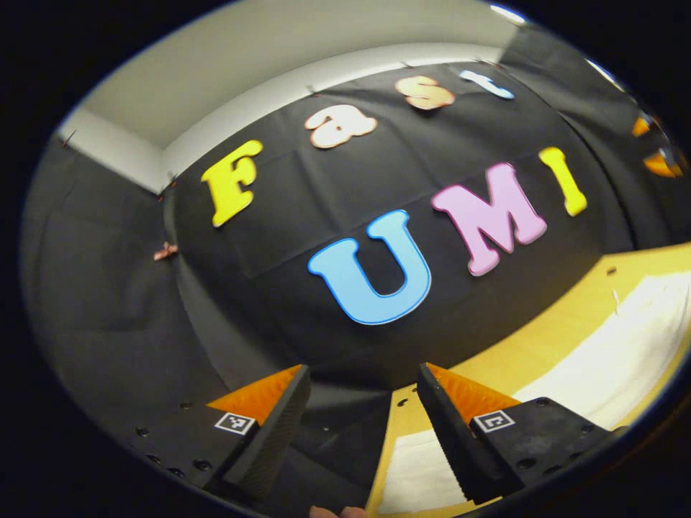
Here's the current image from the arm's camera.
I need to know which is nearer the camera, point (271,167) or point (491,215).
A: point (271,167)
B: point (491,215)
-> B
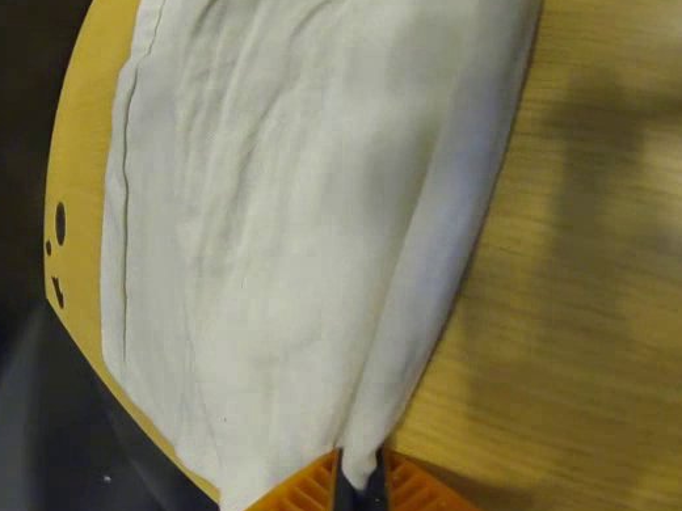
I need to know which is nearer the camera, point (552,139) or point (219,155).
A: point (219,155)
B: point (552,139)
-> B
